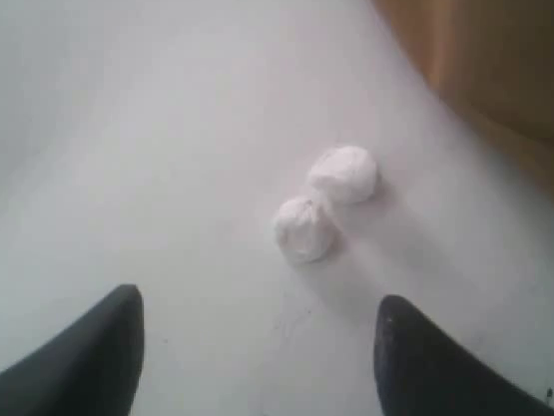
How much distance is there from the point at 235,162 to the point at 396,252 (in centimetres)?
7.1

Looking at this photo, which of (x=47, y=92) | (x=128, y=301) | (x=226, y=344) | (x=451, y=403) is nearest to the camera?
(x=451, y=403)

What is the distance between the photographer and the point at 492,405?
7.6 centimetres

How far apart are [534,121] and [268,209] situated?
98mm

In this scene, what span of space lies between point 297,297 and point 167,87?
0.335 ft

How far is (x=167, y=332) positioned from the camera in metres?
0.189

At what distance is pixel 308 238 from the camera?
0.613 ft

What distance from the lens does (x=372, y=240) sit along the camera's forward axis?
184 mm

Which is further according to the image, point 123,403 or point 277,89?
point 277,89

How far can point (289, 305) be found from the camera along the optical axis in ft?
0.606

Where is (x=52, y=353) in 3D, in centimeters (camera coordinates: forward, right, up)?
(8.3, -3.8, -2.4)

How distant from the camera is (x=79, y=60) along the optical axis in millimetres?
213

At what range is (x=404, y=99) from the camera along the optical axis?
7.54 inches

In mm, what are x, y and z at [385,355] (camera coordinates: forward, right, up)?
(111, 24, -33)

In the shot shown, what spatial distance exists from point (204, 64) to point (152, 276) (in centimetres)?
9.0

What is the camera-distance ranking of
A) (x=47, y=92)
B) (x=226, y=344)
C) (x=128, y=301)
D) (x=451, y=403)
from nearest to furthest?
(x=451, y=403) → (x=128, y=301) → (x=226, y=344) → (x=47, y=92)

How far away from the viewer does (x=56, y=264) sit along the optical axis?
0.199m

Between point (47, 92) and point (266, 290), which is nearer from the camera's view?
point (266, 290)

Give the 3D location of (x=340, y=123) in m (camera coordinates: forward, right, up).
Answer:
(0.193, 0.025, 0.033)

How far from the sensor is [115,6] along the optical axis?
21.5cm

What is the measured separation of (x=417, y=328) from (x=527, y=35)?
0.214ft

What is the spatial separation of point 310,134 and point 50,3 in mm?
135

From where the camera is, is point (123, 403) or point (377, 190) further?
point (377, 190)
